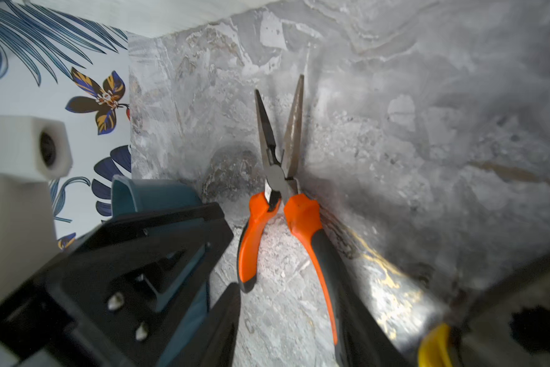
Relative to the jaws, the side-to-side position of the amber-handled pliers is 23 mm right.
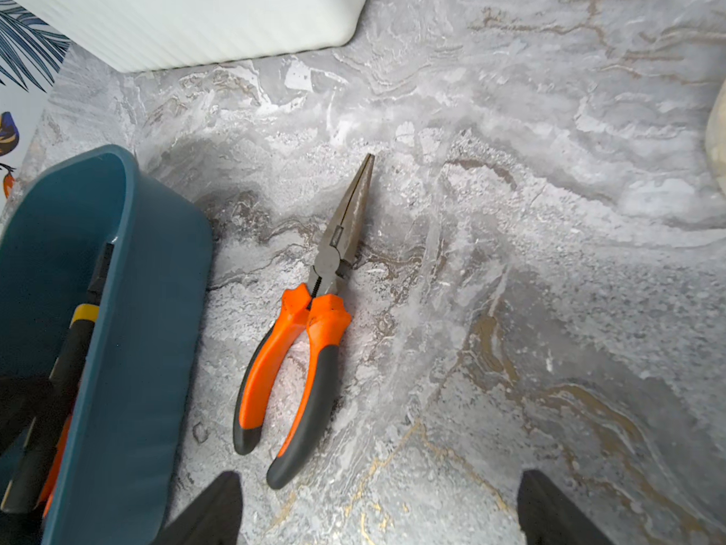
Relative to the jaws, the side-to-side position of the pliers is 37 mm left.
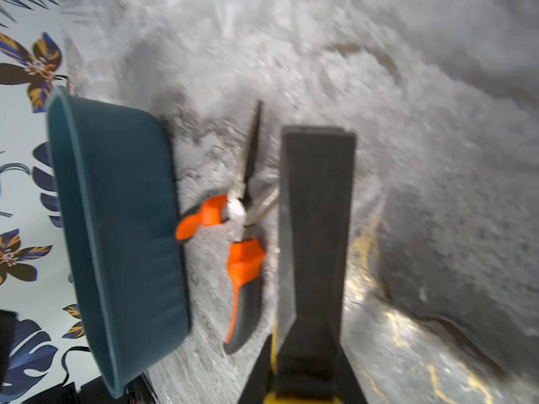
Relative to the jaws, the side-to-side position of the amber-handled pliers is 41 mm left.
